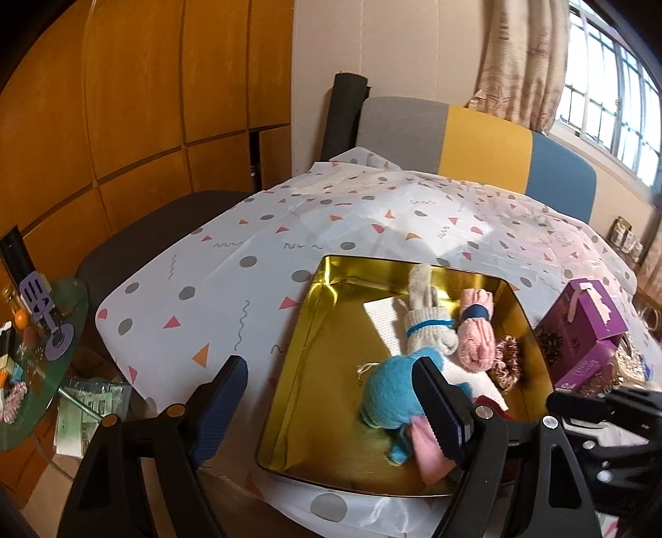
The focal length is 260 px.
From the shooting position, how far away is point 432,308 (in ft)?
0.828

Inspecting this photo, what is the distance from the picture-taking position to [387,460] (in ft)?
0.598

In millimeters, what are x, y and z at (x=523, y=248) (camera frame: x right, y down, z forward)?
(534, -113, 539)

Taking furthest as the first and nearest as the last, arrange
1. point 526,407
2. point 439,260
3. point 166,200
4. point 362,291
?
point 166,200 → point 439,260 → point 362,291 → point 526,407

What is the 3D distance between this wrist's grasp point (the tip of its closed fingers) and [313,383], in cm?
13.2

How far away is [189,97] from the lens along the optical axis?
0.631 m

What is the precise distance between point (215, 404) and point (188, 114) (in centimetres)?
102.8

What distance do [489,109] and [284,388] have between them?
1309 millimetres

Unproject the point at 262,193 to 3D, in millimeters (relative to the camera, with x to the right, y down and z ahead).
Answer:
(-193, -278, 686)

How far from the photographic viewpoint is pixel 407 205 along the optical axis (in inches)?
21.89

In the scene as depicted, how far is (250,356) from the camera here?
0.271 m

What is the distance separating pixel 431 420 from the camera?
8.7cm

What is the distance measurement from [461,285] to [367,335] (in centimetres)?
16.1

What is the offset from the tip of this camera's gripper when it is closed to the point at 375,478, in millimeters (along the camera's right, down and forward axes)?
(40, 126, 39)

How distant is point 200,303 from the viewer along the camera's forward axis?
13.14 inches

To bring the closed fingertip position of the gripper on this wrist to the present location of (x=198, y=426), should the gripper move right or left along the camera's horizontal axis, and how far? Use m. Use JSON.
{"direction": "left", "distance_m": 0.041}

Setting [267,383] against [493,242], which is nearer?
[267,383]

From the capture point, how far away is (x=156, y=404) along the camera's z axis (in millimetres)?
222

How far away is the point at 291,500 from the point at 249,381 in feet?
0.430

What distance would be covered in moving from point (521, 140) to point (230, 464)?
1233 mm

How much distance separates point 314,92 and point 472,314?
142.2 cm

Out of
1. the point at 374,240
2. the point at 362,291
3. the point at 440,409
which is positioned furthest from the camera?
the point at 374,240

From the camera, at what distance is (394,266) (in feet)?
1.109

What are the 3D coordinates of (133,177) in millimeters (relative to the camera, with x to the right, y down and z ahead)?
(-633, -363, 581)

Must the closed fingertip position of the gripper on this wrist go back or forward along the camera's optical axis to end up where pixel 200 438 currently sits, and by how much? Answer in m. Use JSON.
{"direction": "back", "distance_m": 0.068}

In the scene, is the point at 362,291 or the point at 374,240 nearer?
the point at 362,291
